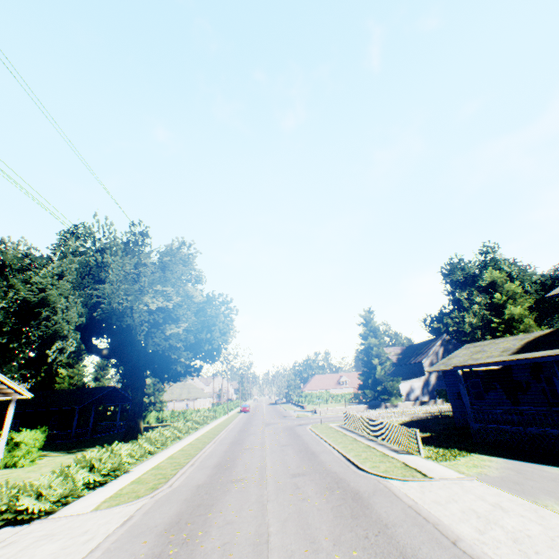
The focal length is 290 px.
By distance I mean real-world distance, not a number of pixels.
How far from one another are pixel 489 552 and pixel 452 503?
2.80 metres

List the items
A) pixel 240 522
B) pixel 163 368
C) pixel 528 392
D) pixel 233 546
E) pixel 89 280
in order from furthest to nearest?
pixel 163 368, pixel 89 280, pixel 528 392, pixel 240 522, pixel 233 546

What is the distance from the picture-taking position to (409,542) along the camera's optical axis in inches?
273

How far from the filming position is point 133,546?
25.3ft

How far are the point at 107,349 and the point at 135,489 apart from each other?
2145cm

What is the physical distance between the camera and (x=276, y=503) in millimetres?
9944

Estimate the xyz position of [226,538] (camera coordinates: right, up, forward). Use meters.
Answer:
(-1.44, -7.05, 7.78)

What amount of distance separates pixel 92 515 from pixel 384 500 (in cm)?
1005

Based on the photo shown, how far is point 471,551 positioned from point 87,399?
39.5 meters

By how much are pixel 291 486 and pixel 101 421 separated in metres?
50.0

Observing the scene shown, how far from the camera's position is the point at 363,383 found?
45927mm

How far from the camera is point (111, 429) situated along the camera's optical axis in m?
40.9

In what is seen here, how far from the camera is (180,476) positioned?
1456 centimetres

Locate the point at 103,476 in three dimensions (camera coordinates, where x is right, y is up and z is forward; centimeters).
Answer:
(-849, -952, 1389)

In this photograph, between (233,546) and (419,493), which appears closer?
(233,546)

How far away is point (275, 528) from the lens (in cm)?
814

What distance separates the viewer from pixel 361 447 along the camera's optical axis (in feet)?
57.6

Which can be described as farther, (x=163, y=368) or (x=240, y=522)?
(x=163, y=368)

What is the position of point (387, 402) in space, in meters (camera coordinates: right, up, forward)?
(16.69, -19.13, 44.19)

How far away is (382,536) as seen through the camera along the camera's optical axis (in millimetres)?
7304

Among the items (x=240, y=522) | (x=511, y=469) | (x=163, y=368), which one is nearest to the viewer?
(x=240, y=522)

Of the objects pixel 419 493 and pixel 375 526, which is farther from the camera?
pixel 419 493

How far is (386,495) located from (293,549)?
453 centimetres
